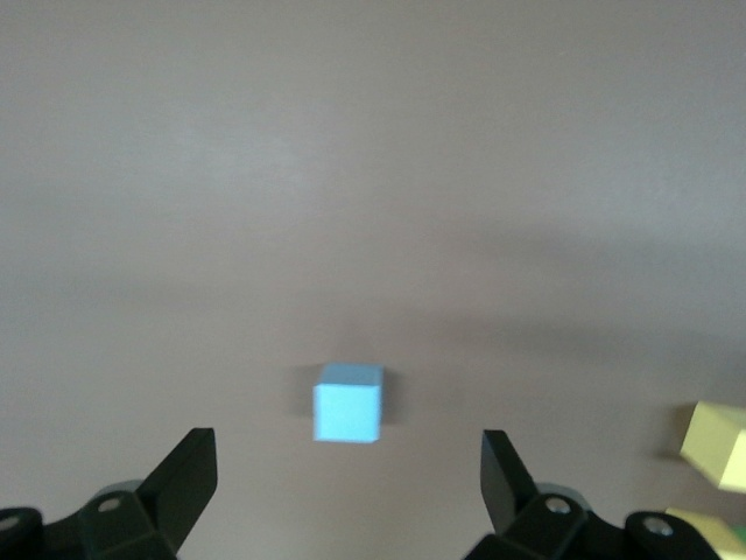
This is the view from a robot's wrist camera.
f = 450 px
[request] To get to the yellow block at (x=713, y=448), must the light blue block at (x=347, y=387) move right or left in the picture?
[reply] right
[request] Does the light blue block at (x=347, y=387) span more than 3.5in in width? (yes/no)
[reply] no
